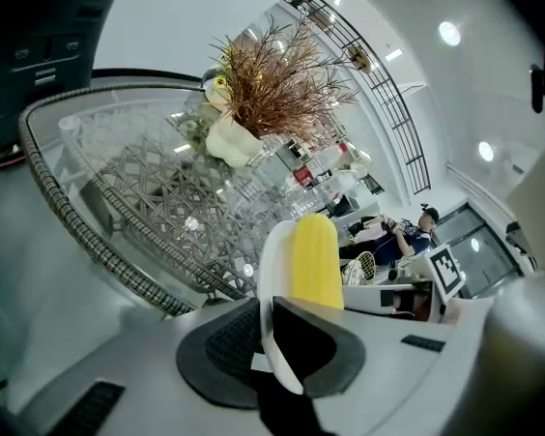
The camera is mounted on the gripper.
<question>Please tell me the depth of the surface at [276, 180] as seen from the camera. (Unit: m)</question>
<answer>0.475</answer>
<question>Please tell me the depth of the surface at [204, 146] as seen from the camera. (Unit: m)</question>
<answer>0.273</answer>
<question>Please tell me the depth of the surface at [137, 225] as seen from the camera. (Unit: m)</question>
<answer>0.119</answer>
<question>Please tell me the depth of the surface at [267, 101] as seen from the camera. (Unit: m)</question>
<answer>0.181</answer>
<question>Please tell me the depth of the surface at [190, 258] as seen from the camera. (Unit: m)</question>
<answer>0.154</answer>
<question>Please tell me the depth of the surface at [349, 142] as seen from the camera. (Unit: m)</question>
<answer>4.681</answer>
